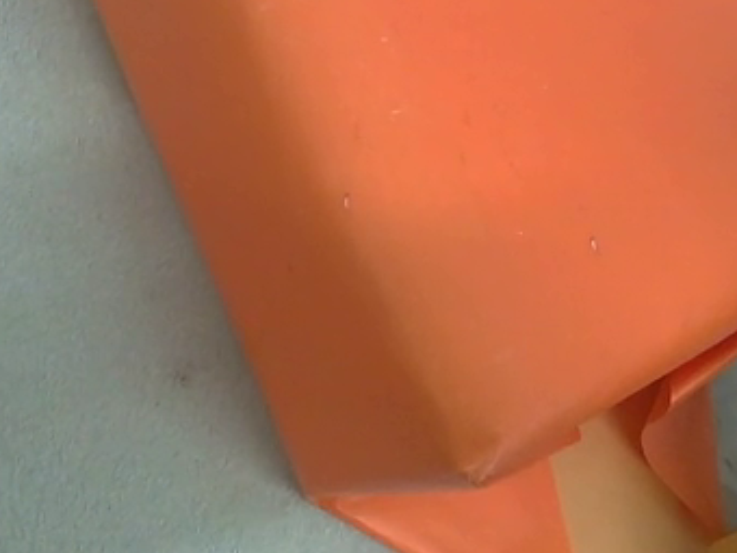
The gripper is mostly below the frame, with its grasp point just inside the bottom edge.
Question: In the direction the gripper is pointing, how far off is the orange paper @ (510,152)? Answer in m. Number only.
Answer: 0.080

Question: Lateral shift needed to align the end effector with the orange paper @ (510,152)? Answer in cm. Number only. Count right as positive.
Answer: +2.4

